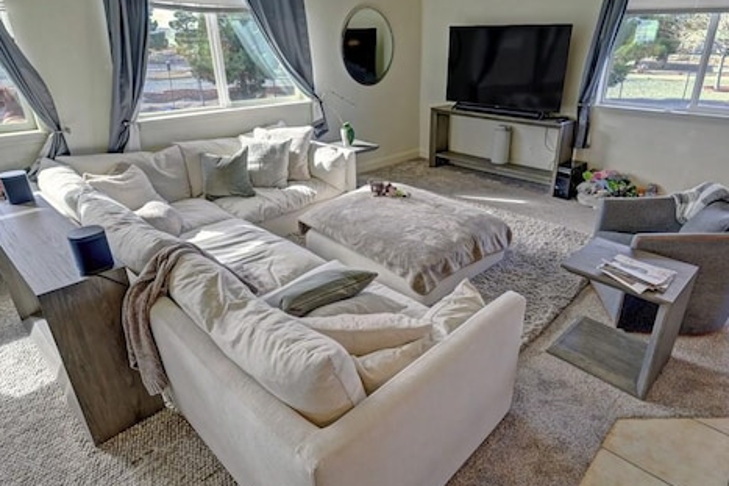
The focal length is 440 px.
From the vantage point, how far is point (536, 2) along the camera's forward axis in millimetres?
4220

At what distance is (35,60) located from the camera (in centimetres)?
311

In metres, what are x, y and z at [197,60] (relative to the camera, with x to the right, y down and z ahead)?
(-1.43, -1.60, 3.90)

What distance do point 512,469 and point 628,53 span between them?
395 centimetres

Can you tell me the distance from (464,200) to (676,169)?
1.97 metres

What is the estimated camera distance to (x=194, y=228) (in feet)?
9.51

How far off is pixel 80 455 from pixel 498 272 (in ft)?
7.81

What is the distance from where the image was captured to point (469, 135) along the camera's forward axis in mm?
5268

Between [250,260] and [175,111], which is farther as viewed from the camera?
[175,111]

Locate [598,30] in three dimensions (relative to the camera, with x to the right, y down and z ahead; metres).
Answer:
(2.17, -1.97, 3.78)

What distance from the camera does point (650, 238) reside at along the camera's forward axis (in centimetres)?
205

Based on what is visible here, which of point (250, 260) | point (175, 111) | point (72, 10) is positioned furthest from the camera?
point (175, 111)

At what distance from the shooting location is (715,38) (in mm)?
3324

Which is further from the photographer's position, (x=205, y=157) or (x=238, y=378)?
(x=205, y=157)

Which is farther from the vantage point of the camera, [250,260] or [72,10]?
[72,10]

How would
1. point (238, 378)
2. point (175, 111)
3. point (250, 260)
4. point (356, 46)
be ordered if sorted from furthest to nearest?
point (356, 46) → point (175, 111) → point (250, 260) → point (238, 378)

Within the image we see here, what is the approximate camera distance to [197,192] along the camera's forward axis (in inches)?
139

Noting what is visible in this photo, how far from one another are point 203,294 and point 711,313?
8.19 feet

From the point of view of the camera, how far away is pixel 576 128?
13.8 feet

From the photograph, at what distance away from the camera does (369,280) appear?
75.2 inches

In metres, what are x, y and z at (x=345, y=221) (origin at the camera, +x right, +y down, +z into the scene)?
(-0.11, -0.14, 2.80)

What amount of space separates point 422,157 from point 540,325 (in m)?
3.82

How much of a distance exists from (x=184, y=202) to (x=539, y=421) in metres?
2.78
